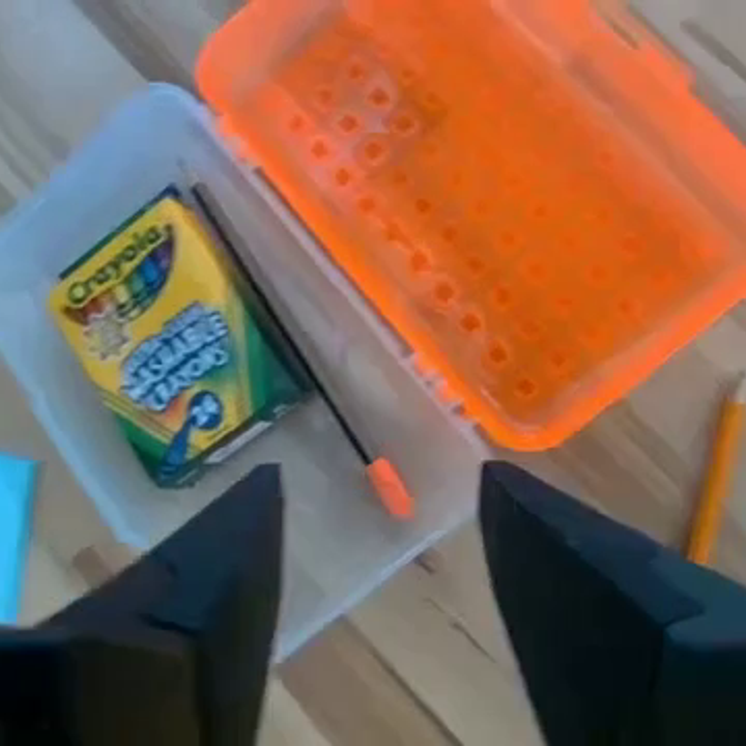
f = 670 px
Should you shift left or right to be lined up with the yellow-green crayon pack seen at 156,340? I'm going with left.
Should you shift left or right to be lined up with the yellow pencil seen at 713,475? I'm going with right.
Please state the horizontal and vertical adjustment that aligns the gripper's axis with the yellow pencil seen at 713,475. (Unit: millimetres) To line the gripper up with the yellow pencil seen at 713,475 in its own frame, it should move 135 millimetres to the right and 69 millimetres down.
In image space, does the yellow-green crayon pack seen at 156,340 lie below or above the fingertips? The yellow-green crayon pack seen at 156,340 appears above the fingertips in the camera image.
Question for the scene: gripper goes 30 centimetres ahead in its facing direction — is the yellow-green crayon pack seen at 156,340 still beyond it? No
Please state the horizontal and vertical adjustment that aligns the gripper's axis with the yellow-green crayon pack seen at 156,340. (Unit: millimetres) It's 81 millimetres to the left and 26 millimetres down in the gripper's frame.
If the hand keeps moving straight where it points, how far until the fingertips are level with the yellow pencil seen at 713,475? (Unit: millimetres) 129 millimetres more.
